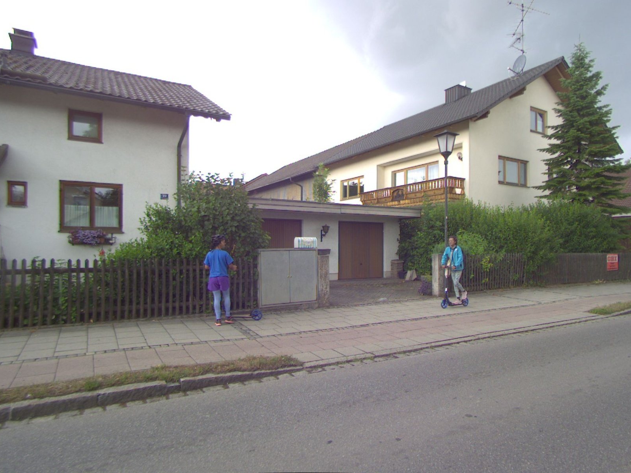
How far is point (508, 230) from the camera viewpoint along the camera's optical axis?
12702 mm

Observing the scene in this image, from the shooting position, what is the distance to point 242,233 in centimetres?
760

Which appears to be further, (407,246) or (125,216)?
(407,246)

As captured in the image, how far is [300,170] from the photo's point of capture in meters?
29.1

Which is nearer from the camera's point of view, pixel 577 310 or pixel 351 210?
pixel 577 310

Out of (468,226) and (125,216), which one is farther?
(468,226)

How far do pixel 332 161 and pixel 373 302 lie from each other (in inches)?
763

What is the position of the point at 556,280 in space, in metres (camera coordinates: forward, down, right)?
(13.34, 1.42, 8.19)

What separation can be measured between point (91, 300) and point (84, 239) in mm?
3740

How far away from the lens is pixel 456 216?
14655mm

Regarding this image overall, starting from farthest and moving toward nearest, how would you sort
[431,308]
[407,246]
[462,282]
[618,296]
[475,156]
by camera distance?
[475,156] → [407,246] → [618,296] → [462,282] → [431,308]

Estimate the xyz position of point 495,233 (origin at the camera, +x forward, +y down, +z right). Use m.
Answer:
(13.06, -0.11, 6.01)

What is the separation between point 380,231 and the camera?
16817 millimetres

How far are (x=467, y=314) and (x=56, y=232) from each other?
32.4 ft

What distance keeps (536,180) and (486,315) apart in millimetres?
15930

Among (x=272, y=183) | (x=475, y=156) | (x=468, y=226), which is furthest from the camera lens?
(x=272, y=183)

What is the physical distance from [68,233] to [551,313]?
11347 millimetres

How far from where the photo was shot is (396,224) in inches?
674

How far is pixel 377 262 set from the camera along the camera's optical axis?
16755mm

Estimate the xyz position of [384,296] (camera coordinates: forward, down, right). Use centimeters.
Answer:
(951, 141, 169)

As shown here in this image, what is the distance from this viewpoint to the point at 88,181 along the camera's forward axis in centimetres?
1015

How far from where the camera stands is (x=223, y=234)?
7332 mm

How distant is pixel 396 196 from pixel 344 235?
566 centimetres
